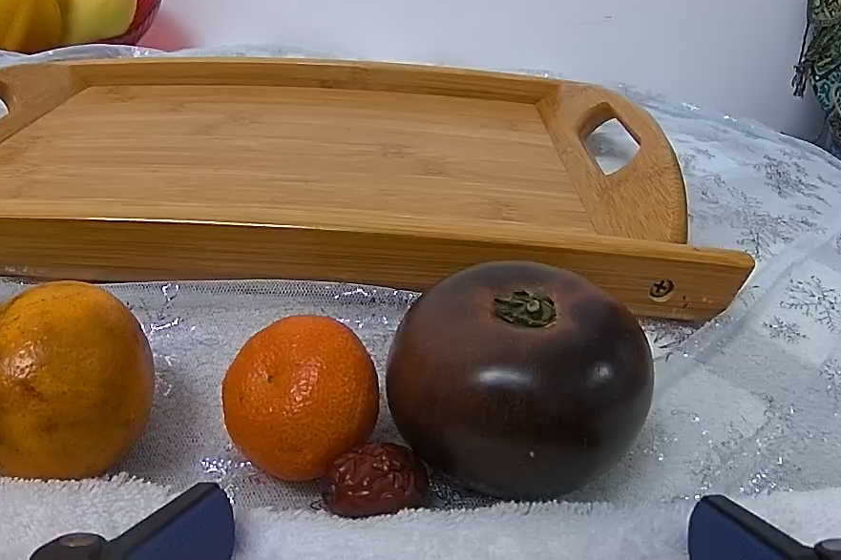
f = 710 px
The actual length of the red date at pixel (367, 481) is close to 2.4 cm.
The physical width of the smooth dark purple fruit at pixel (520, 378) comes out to 6.1 cm.
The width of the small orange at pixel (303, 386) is 3.8 cm.
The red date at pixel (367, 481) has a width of 1.6 cm.
